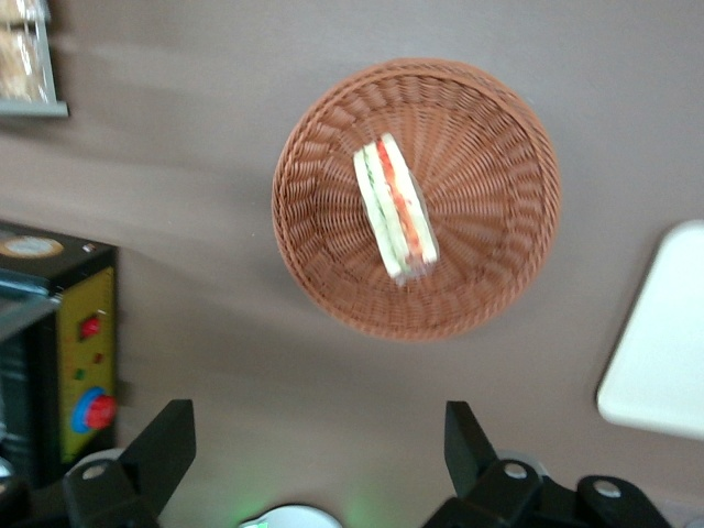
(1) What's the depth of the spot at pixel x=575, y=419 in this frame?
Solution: I'd say 0.570 metres.
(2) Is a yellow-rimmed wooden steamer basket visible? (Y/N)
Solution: N
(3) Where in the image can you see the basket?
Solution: x=330, y=143
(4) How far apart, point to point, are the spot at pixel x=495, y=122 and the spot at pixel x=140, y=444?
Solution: 0.414 metres
